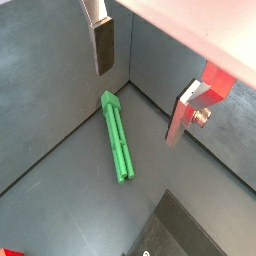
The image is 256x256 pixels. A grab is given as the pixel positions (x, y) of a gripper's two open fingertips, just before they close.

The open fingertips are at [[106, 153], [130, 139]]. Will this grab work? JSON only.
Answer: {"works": true}

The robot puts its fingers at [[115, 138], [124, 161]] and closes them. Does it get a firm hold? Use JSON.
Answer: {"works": false, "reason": "too_narrow"}

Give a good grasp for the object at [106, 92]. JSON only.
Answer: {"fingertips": [[104, 140], [129, 134]]}

